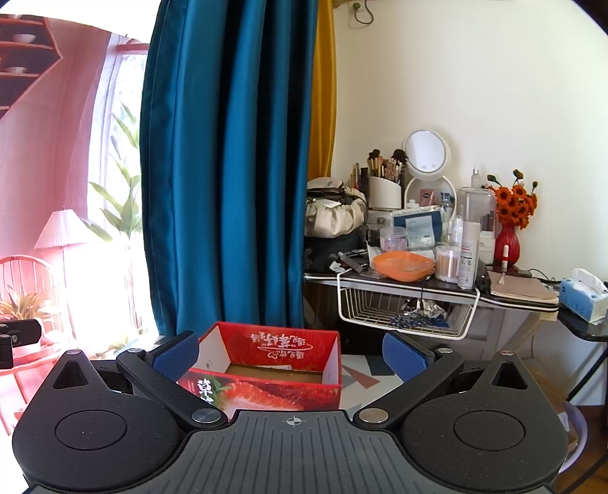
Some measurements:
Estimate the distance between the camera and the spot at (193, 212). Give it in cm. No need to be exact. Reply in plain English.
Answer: 66 centimetres.
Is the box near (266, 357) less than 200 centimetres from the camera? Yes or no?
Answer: Yes
